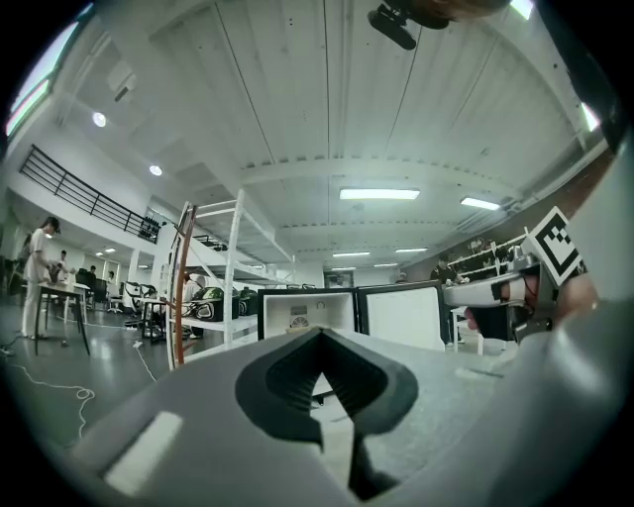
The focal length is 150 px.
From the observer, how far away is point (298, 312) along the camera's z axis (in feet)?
2.39

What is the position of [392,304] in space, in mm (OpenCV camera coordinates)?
(311, 211, 577)

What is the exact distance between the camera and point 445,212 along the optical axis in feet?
9.27

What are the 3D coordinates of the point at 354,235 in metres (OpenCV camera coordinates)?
(0.963, -0.544, 4.027)

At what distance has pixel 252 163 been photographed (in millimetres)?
1717

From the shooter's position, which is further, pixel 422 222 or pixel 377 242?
pixel 377 242

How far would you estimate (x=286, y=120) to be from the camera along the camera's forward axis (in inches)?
46.94

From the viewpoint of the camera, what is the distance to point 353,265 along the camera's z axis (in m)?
4.92

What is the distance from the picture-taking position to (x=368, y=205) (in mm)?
2750

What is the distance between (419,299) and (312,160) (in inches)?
75.18

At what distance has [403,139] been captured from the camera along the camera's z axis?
1348 millimetres

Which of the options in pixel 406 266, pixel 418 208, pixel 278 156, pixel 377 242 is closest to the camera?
pixel 278 156

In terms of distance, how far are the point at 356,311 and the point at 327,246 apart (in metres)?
4.19

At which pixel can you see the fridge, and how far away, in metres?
(282, 320), 0.685 metres

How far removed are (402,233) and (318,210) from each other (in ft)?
8.46

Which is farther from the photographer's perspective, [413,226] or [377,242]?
[377,242]

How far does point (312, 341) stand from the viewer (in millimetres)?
94

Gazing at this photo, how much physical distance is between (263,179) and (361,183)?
57.16 inches
